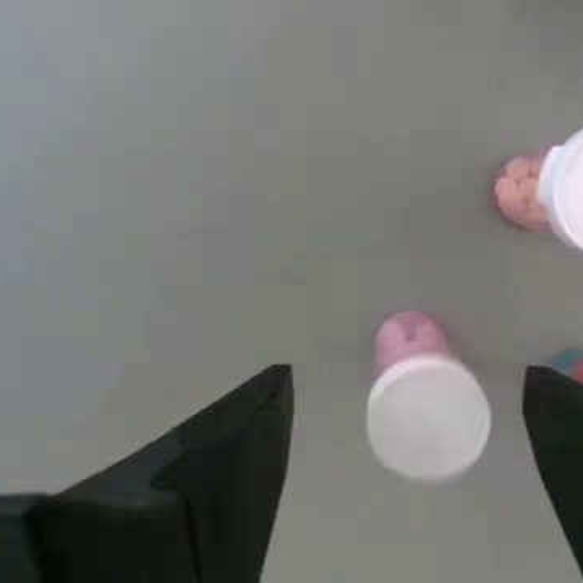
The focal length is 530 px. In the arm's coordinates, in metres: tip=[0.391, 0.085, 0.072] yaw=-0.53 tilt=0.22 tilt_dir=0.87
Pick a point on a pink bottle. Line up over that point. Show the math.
Pink bottle: pixel (425, 404)
Where the gripper would land: (409, 384)
Gap right in the image: about 0.003 m
Gap up in the image: about -0.004 m
Image right, in the arm's axes = (cos(yaw), sin(yaw)) = (cos(-0.53), sin(-0.53)) = (0.863, -0.506)
Image up, in the arm's axes = (-sin(yaw), cos(yaw)) = (0.506, 0.863)
Move = gap right * image right + gap up * image up = 0.003 * (0.863, -0.506) + (-0.004) * (0.506, 0.863) = (0.001, -0.005) m
Target = tip + move = (0.391, 0.085) + (0.001, -0.005) = (0.392, 0.080) m
Distance to move = sqrt(0.001^2 + (-0.005)^2) = 0.005 m
Lined up before moving (within 0.02 m)? 0.005 < 0.02, so yes
